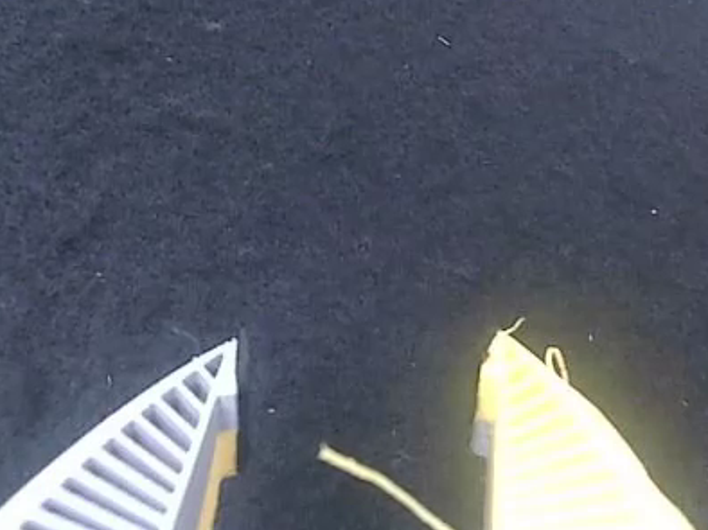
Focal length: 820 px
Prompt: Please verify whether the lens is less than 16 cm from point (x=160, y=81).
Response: No

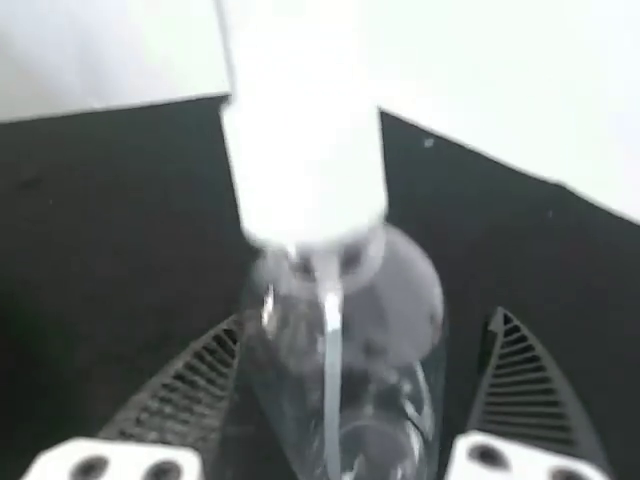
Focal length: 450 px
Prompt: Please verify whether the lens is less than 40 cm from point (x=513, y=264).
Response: Yes

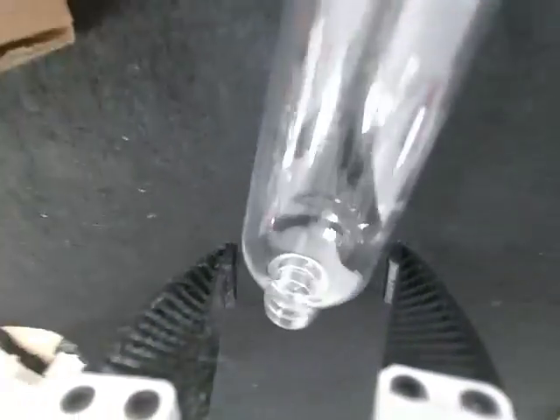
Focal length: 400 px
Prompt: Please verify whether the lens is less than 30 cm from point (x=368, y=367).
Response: Yes

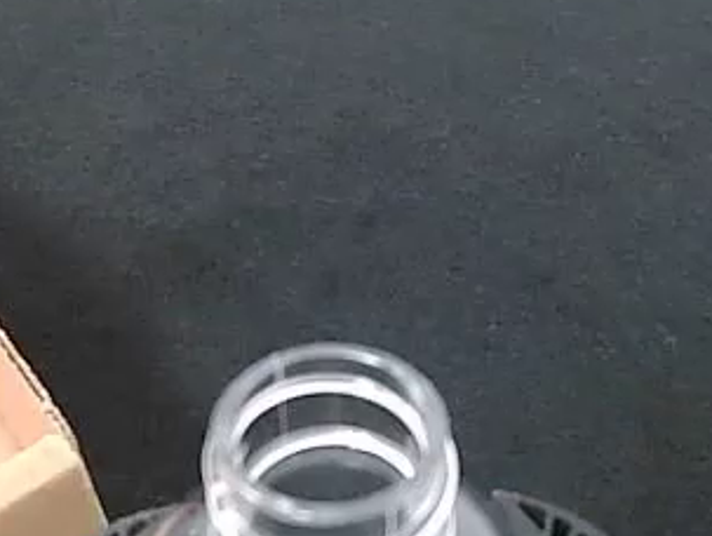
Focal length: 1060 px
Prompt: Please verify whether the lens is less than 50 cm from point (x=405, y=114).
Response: Yes

